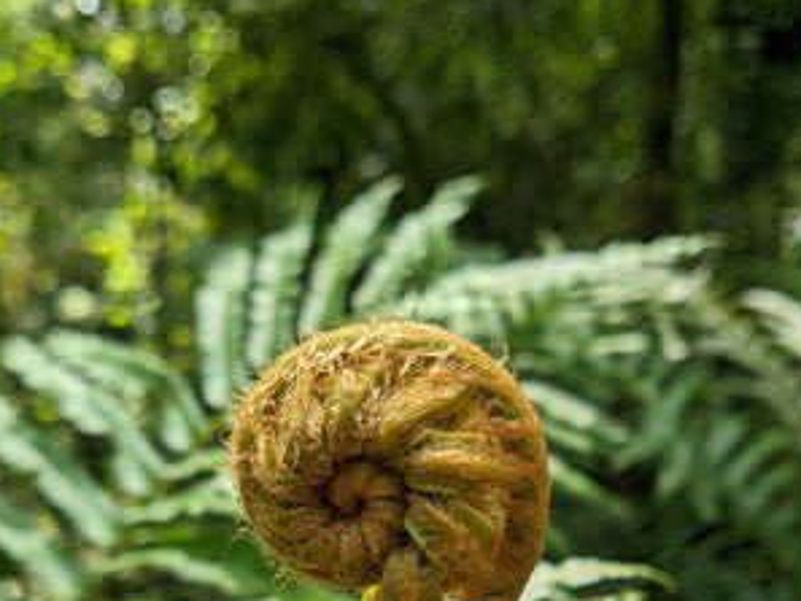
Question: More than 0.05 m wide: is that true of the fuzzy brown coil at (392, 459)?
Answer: nope

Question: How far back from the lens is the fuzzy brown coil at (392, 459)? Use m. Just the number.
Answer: 0.235

